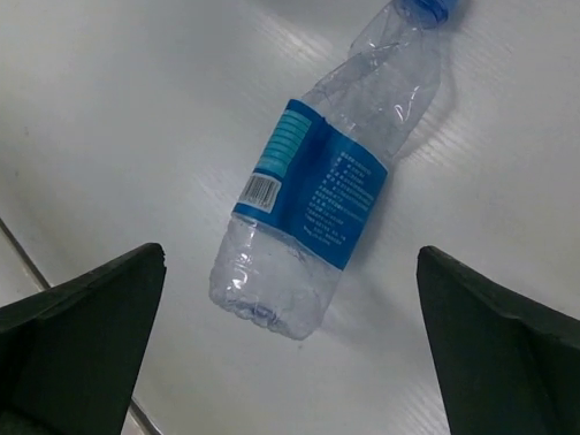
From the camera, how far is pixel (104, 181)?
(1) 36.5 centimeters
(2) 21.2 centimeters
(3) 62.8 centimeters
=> 1
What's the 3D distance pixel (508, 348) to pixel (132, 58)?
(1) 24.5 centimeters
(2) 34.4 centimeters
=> 2
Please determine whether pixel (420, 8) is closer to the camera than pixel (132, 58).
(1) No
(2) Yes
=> 2
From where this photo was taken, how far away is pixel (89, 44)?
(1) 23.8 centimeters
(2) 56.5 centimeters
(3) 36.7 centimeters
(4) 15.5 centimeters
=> 3
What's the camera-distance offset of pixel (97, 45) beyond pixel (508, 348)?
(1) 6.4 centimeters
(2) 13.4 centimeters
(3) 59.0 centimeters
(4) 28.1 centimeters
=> 4
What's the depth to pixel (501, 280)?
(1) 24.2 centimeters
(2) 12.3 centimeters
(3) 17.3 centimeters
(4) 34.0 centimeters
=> 1
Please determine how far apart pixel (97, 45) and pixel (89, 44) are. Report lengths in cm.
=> 0.9 centimeters
